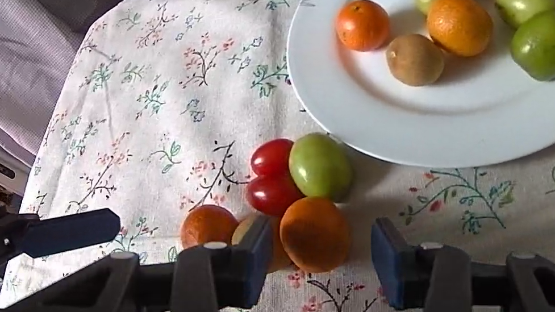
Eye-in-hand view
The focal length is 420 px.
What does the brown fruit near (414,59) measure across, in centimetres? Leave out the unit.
2.7

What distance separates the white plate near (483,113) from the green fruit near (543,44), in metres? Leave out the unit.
0.042

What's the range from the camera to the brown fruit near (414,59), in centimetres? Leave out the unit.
19.3

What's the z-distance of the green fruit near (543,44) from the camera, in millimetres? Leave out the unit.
164

